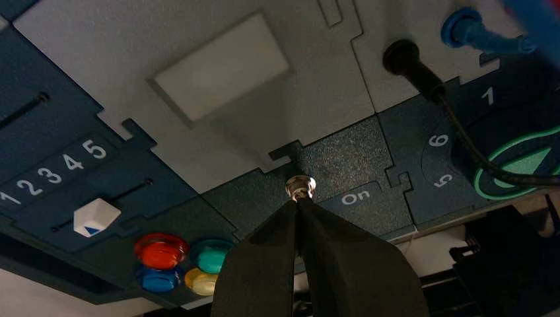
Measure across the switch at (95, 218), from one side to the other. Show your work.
True size ≈ 1.5 cm
Opposite edges: (88, 204), (102, 230)
Size in the image = √((102 − 88)² + (230 − 204)²) = 30 px
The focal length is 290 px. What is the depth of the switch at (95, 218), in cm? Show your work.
Distance from the camera = focal length × true size ÷ size in the image = 290 × 1.5 ÷ 30 = 14.5 cm
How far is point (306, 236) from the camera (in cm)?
11.8
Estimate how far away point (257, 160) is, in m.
0.139
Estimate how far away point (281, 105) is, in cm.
12.1
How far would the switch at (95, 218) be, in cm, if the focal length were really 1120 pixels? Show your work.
Distance from the camera = focal length × true size ÷ size in the image = 1120 × 1.5 ÷ 30 = 56.0 cm
